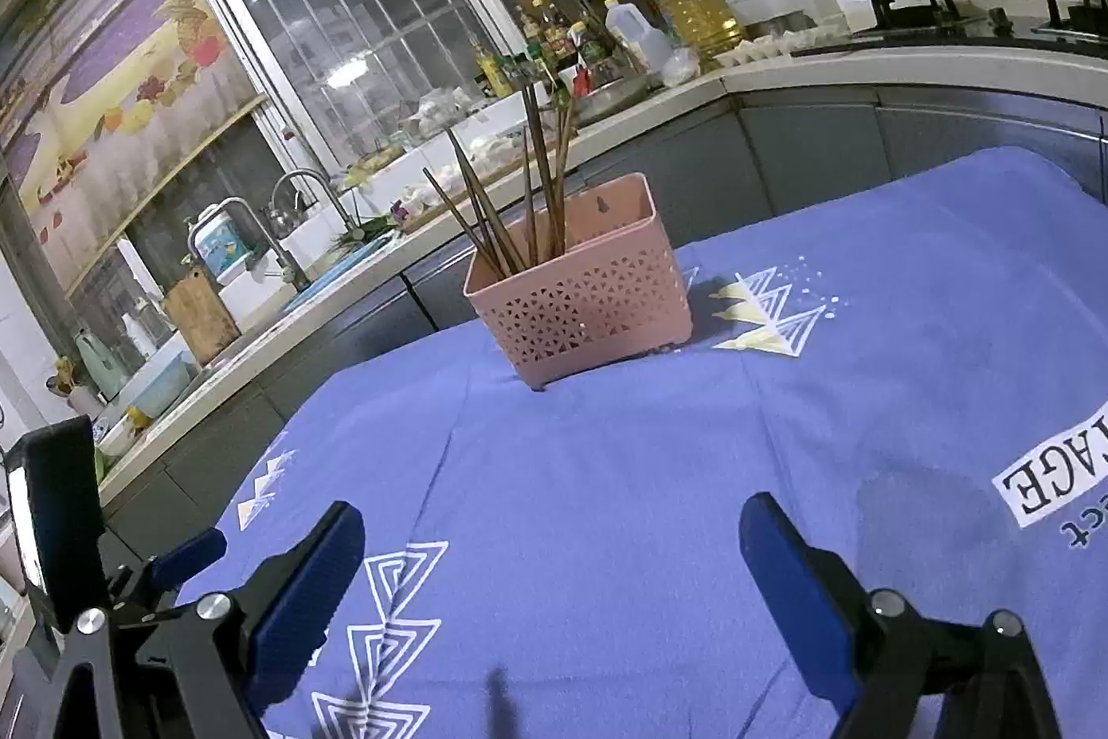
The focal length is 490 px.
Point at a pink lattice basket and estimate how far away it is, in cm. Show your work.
Position in the image: (610, 299)
Opposite edges: (484, 321), (671, 252)
Size in the image = √((671 − 484)² + (321 − 252)²) = 199 px
Physical size ≈ 16.0 cm
Distance from the camera = focal length × physical size ÷ size in the image = 490 × 16.0 ÷ 199 = 39.4 cm
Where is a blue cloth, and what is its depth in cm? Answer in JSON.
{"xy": [579, 681], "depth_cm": 21.3}
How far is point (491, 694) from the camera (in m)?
0.226
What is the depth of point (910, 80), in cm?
43.8
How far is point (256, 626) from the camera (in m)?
0.067
